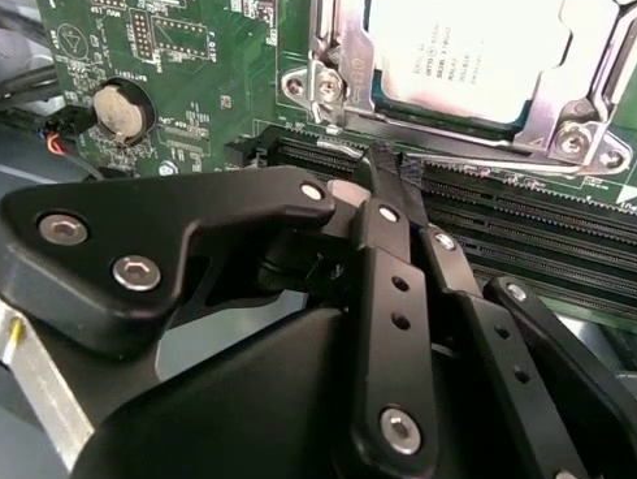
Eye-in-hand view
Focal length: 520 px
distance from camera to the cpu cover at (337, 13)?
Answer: 0.134 meters
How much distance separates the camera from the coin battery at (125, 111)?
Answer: 0.183 meters
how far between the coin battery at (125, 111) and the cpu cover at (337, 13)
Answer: 0.090 meters
